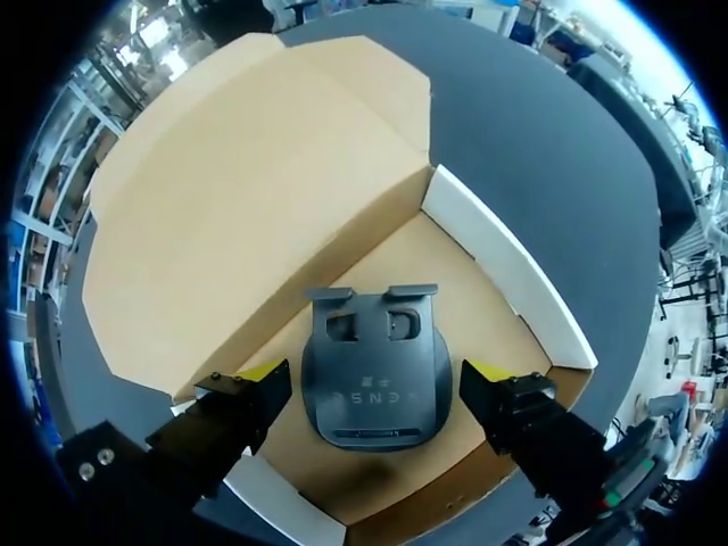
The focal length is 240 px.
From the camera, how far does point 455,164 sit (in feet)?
0.509

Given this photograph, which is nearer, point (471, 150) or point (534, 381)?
point (534, 381)

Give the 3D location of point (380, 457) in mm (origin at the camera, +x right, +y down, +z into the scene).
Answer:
(4, 110, 120)

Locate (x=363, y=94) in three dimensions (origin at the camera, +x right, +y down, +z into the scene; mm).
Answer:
(-6, -102, 101)

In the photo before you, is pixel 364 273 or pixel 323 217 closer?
pixel 323 217

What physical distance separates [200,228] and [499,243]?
0.153m

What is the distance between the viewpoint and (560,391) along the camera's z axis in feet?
0.321

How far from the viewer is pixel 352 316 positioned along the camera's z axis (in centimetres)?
11.9

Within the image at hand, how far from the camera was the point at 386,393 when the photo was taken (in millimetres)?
107

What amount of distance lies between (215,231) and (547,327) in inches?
7.33

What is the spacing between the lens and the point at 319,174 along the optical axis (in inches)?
3.97

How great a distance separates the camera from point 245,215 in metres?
0.096

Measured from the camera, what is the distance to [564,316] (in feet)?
0.323

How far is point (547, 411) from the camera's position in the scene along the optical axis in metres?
0.052

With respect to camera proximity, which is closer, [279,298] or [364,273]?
[279,298]

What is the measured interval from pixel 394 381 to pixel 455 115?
21.3 centimetres

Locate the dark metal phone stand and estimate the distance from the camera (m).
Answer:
(375, 383), 0.108 m

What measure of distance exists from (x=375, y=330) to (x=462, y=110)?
20.4cm
